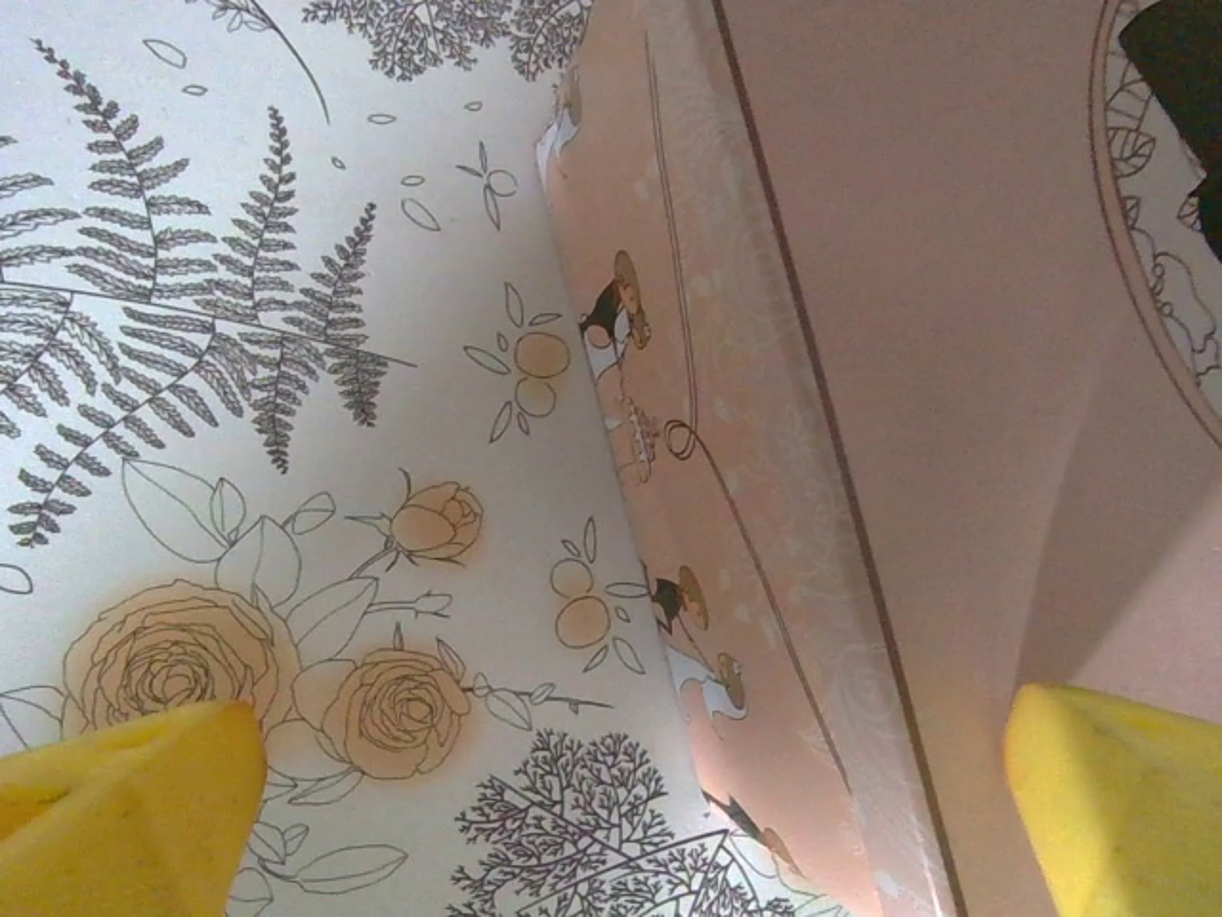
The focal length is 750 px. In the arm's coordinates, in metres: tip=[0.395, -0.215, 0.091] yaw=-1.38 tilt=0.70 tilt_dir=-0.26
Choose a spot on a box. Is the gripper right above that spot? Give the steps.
Box: at (898, 344)
Going straight down, the gripper lands at: (515, 672)
Gap right in the picture ≈ 0.032 m
Gap up in the picture ≈ 0.049 m
Picture right, in the arm's axes = (cos(yaw), sin(yaw)) = (cos(-1.38), sin(-1.38)) = (0.190, -0.982)
Picture up, in the arm's axes = (-sin(yaw), cos(yaw)) = (0.982, 0.190)
Move = gap right · picture right + gap up · picture up = 0.032 · (0.190, -0.982) + 0.049 · (0.982, 0.190) = (0.054, -0.022) m
Goal = tip + move = (0.395, -0.215) + (0.054, -0.022) = (0.449, -0.237) m
Length of the move = √(0.054² + (-0.022)²) = 0.058 m
Lined up (within 0.02 m)? 0.058 ≥ 0.02, so no
